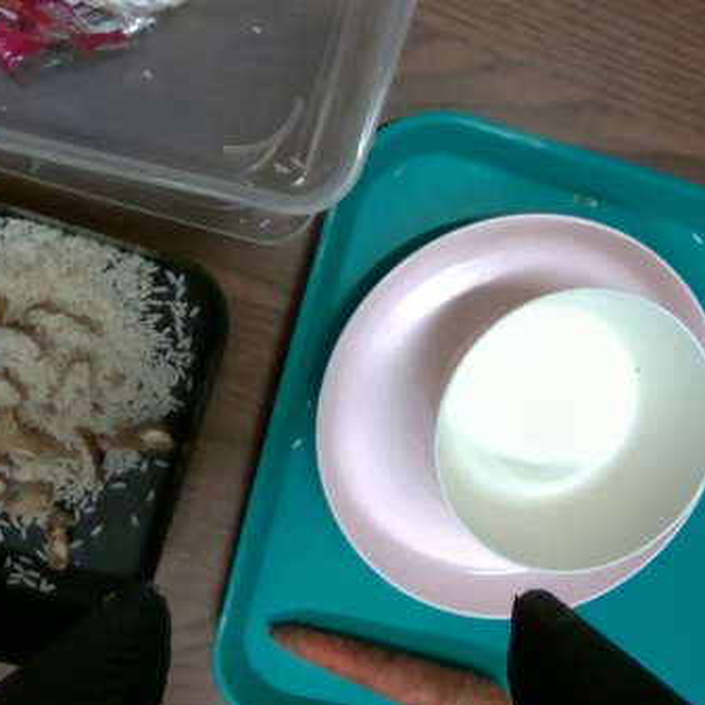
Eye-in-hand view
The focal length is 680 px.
**How far is the pale round plate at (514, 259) laterally from where the fingertips are? (in millimeters) Use a full sentence.**
Taken left-right from the claw, the pale round plate is located 75 millimetres to the right.

**How far is the carrot laterally from where the fingertips are? (in millimeters) Use a full sentence.**
Taken left-right from the claw, the carrot is located 50 millimetres to the right.

**Along the approach vector, what's the offset from the TCP to the carrot? (in millimeters) Use a full sentence.**
Moving straight along its axis, the tool tip reaches the level of the carrot after 155 millimetres.

**From the fingertips, how far forward (along the gripper axis) is the pale round plate? (in millimeters) Use a full sentence.**
Along the tool axis, the pale round plate sits beyond the tool tip by 215 millimetres.

**Tell me whether the carrot is above or below the gripper axis in the wrist view, and how far. (in millimeters) Use a full sentence.**
In the wrist view, the vertical jog that puts the tool tip in line with the carrot is 207 millimetres down.

